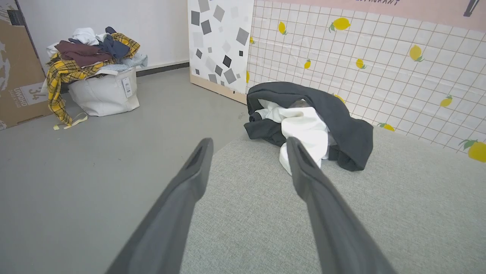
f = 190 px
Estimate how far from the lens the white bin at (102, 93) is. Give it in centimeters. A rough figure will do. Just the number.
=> 104
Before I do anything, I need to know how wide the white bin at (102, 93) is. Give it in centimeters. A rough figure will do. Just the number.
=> 23
